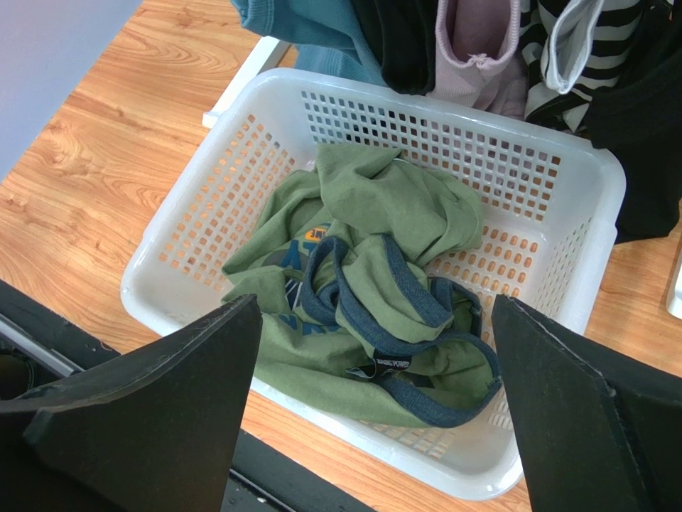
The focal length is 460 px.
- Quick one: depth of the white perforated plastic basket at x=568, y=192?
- I'd say 353 mm.
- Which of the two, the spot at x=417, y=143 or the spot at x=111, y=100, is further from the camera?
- The spot at x=111, y=100.
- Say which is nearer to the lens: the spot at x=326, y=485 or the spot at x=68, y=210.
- Closer: the spot at x=326, y=485
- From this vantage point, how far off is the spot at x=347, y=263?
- Depth: 389 mm.
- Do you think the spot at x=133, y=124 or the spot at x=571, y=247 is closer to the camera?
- The nearer one is the spot at x=571, y=247.
